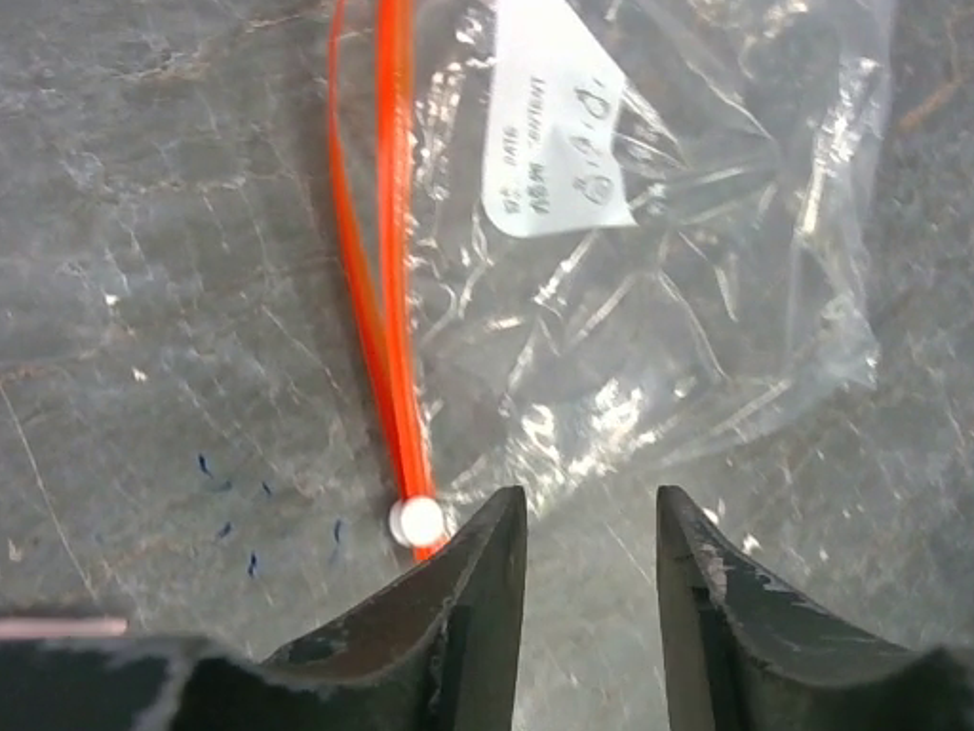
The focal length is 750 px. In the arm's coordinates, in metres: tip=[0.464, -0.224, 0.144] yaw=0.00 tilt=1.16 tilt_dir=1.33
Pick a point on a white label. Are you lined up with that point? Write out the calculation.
White label: pixel (552, 174)
Spot straight below the gripper: (423, 530)
Gap right in the picture ≈ 0.031 m
Gap up in the picture ≈ 0.123 m
Picture right, in the arm's axes = (cos(yaw), sin(yaw)) = (cos(0.00), sin(0.00)) = (1.000, 0.000)
Picture up, in the arm's axes = (-sin(yaw), cos(yaw)) = (0.000, 1.000)
Move = gap right × picture right + gap up × picture up = 0.031 × (1.000, 0.000) + 0.123 × (0.000, 1.000) = (0.031, 0.123) m
Target = tip + move = (0.464, -0.224) + (0.031, 0.123) = (0.495, -0.101) m
Distance to move = √(0.031² + 0.123²) = 0.127 m
Lined up (within 0.02 m)? 0.127 ≥ 0.02, so no
